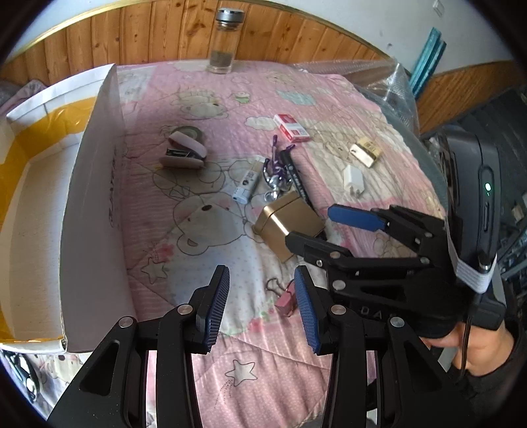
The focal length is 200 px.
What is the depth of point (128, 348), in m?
0.050
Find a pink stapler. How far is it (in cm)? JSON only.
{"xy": [185, 153], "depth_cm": 23.1}
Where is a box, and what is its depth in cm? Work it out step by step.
Location: (288, 214)
Edges: (265, 242), (308, 206)
Size in the image = √((308 - 265)² + (242 - 206)²) = 56 px
Real size ≈ 5.8 cm
Distance from the camera = focal length · real size / size in the image = 200 · 5.8 / 56 = 20.7 cm
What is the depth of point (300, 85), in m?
0.484
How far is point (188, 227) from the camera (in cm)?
20.8
